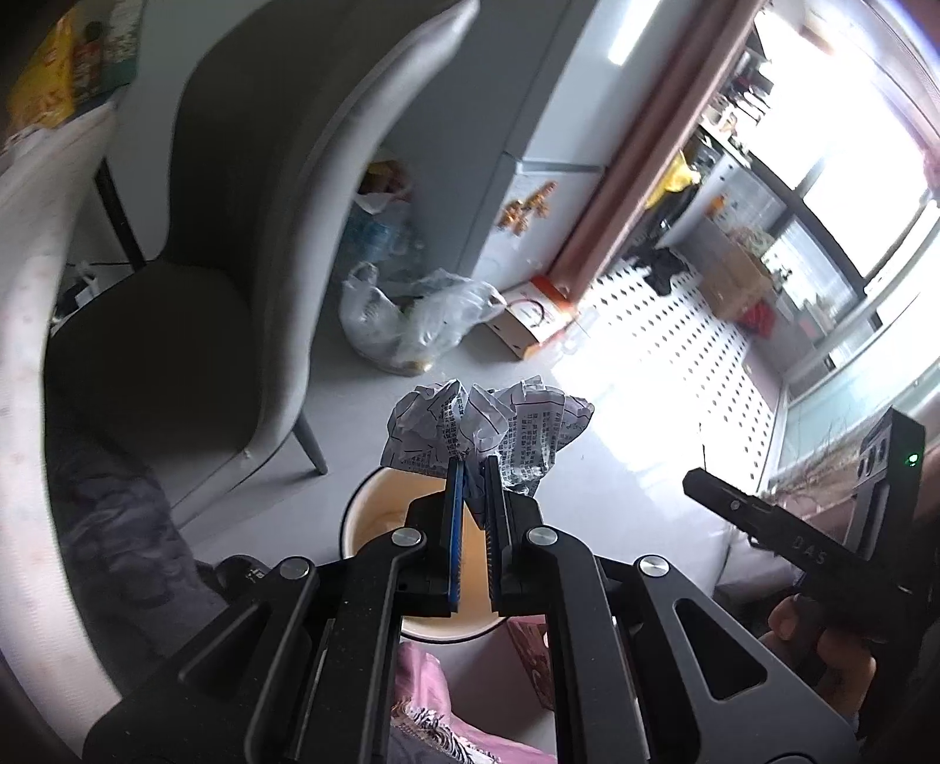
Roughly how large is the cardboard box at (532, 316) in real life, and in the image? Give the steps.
True size ~ 21.2 cm
Opposite edges: (507, 290), (553, 338)
Size in the image = sqrt((553 - 507)**2 + (338 - 290)**2) = 66 px
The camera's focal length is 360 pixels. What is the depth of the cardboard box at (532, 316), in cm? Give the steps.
Distance = focal length * true size / size in the image = 360 * 21.2 / 66 = 115.6 cm
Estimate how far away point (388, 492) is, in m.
0.48
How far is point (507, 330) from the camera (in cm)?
111.4
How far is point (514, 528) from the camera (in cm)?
8.7
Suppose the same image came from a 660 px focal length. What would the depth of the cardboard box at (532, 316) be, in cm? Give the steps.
Distance = focal length * true size / size in the image = 660 * 21.2 / 66 = 212.0 cm
